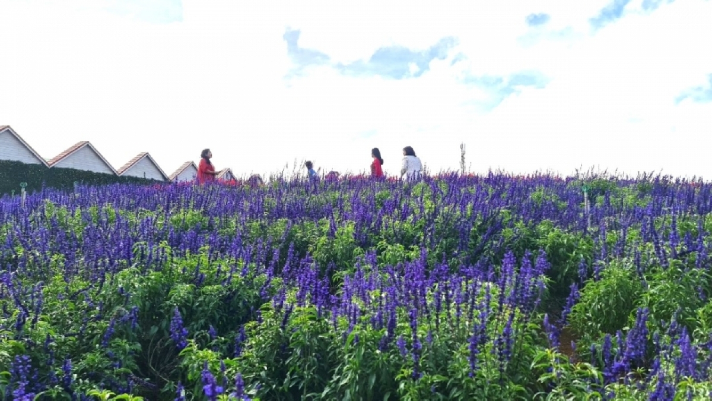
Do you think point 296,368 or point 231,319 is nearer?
point 296,368

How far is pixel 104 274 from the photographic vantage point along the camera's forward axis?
487 cm

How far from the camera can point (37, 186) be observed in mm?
22906

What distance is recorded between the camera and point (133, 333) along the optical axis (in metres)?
4.52

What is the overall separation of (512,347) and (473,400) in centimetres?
46

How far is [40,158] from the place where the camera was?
3262 centimetres

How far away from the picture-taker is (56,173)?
24.1m

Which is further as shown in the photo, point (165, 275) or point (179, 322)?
point (165, 275)

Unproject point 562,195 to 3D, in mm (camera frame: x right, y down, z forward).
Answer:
(3673, -95, 9641)

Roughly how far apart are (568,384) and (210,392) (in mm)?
2308

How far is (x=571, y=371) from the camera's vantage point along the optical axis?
12.0 ft

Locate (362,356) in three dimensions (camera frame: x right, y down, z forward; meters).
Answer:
(0.04, 1.06, 3.67)

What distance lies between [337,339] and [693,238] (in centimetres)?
441

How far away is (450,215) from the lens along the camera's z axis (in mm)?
6938

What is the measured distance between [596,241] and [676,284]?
58.8 inches

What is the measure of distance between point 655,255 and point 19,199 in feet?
37.8

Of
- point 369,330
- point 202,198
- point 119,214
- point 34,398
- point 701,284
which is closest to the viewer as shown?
point 34,398

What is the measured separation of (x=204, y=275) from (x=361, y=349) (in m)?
2.14

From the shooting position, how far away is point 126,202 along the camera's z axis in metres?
9.37

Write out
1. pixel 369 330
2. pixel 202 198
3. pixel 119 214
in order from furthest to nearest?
pixel 202 198 > pixel 119 214 > pixel 369 330

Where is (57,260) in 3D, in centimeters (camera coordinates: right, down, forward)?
(-319, 64, 580)

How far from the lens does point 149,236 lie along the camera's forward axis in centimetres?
630

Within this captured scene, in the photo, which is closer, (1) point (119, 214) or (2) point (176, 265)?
(2) point (176, 265)
